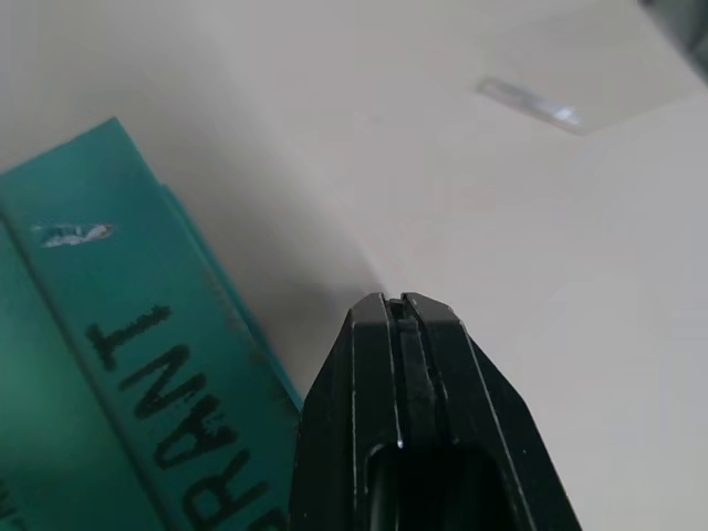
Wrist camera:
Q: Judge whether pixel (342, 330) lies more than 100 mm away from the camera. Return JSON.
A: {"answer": false}
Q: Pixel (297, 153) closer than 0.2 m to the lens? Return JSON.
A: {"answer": true}
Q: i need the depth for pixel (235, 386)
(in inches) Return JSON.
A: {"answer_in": 3.5}
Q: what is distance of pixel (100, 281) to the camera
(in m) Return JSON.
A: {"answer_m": 0.094}
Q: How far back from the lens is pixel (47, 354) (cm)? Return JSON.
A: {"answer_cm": 9.1}
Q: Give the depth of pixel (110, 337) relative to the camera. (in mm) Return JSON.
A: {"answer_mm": 91}
